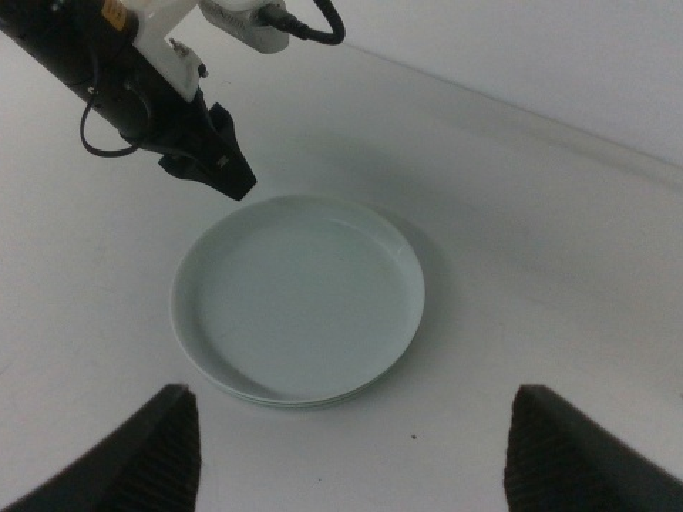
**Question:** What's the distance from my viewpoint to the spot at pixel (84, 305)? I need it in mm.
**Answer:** 497 mm, roughly.

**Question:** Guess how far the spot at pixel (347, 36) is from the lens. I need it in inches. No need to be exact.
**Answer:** About 27 in from the camera.

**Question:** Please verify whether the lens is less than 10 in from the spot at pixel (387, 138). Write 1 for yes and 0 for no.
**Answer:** 0

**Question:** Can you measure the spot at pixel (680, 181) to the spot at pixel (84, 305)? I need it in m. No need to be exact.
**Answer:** 0.50 m

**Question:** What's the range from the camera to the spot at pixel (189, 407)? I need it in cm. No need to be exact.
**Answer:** It's 11 cm away.

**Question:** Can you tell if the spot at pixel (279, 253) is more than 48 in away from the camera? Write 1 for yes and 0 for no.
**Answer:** 0

